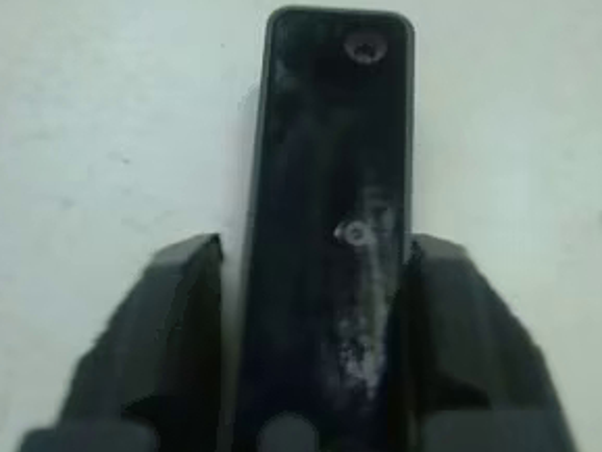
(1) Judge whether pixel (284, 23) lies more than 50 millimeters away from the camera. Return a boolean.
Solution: True
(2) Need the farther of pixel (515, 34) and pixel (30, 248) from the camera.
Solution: pixel (515, 34)
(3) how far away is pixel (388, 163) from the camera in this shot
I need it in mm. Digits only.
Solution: 103
